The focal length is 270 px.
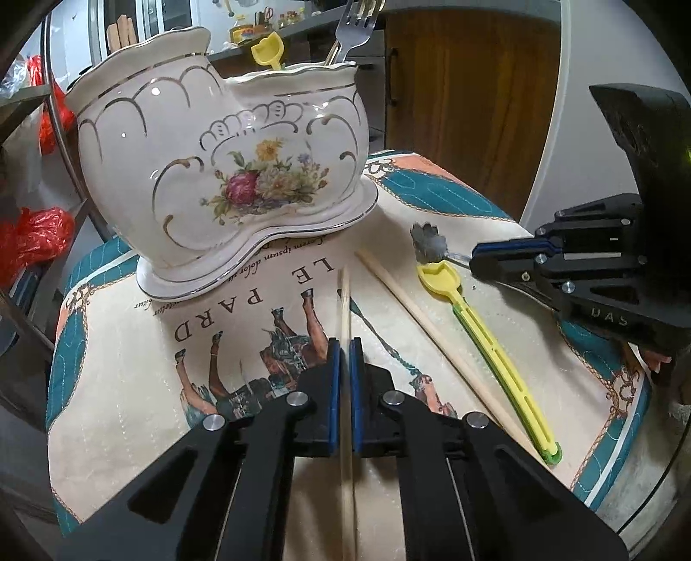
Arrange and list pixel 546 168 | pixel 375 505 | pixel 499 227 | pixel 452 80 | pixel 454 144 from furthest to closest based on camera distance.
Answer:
pixel 454 144 → pixel 452 80 → pixel 546 168 → pixel 499 227 → pixel 375 505

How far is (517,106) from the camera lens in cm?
28.0

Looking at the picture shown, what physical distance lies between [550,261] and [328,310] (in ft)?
0.411

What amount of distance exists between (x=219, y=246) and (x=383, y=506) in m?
0.151

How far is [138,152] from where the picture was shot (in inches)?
2.91

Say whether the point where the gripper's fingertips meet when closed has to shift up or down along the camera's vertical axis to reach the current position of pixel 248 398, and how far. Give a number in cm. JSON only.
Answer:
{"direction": "down", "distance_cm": 2.0}

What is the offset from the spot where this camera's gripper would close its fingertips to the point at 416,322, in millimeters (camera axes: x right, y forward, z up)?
(40, 8, 14)

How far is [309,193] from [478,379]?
13.2 cm

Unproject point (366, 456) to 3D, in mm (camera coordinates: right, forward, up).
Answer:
(7, 64, -49)

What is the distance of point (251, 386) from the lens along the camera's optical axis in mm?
116

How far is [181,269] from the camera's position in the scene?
131 mm

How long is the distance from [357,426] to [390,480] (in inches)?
1.72

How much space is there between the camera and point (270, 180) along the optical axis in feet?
0.416

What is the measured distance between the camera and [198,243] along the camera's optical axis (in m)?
0.122

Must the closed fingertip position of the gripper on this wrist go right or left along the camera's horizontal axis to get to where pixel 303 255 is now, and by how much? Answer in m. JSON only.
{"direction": "left", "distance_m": 0.026}

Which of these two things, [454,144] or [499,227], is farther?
[454,144]

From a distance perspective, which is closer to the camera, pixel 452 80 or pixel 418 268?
pixel 418 268

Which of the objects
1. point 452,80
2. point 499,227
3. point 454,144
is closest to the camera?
point 499,227

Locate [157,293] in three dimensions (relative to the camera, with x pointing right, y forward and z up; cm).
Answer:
(-11.0, 13.1, -0.6)

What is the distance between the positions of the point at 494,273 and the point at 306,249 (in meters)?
0.124

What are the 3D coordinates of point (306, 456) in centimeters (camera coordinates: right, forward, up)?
(-1.1, 6.6, -5.1)

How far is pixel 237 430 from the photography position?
6.7 cm

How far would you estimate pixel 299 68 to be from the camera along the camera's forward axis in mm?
93

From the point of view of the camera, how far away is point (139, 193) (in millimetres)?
84

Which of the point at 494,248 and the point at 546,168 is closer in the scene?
the point at 494,248

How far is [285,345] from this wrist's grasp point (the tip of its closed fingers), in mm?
29

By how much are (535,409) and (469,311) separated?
65 mm
